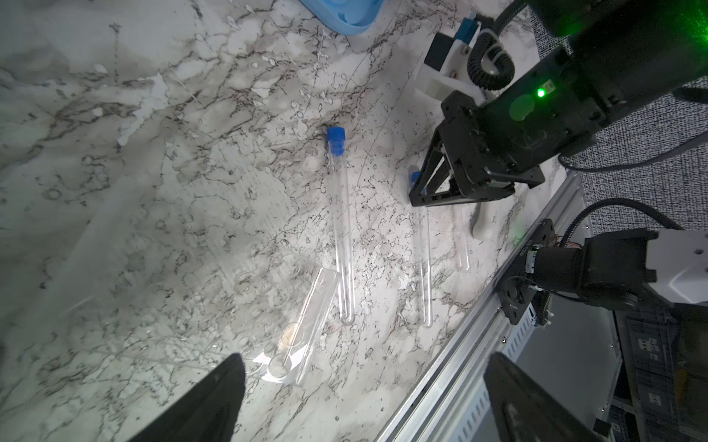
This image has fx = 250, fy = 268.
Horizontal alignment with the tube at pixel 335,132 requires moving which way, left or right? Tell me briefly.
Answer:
Easy: left.
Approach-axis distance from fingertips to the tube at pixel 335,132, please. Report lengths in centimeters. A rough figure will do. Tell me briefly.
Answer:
16 cm or so.
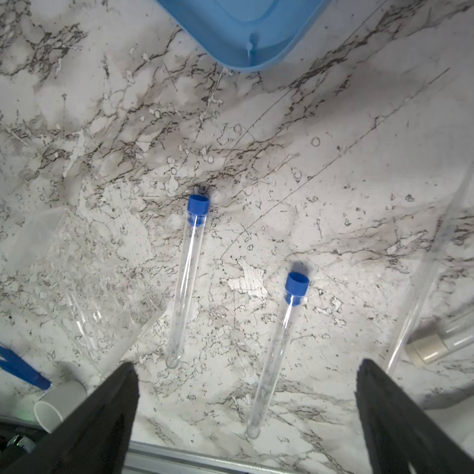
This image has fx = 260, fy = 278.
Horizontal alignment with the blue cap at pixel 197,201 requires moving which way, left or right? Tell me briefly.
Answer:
Easy: left.
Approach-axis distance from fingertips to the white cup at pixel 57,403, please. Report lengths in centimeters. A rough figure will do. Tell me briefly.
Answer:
12 cm or so.
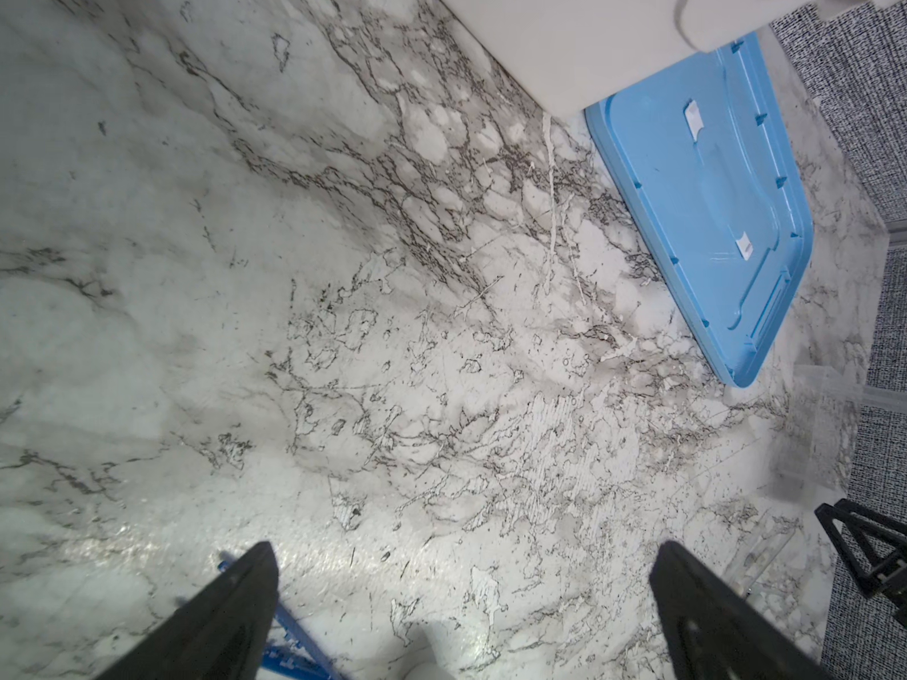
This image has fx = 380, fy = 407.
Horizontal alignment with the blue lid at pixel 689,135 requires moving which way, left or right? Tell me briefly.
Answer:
Easy: right.
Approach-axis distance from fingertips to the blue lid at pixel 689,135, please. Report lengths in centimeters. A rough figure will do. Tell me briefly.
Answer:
33 cm or so.
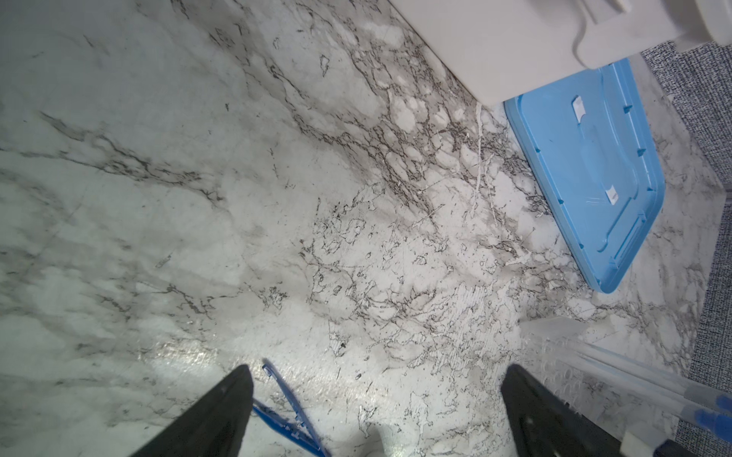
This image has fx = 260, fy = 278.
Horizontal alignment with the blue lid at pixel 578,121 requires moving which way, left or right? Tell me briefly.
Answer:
Easy: right.
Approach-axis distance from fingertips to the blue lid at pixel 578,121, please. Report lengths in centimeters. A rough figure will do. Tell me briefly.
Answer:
31 cm or so.
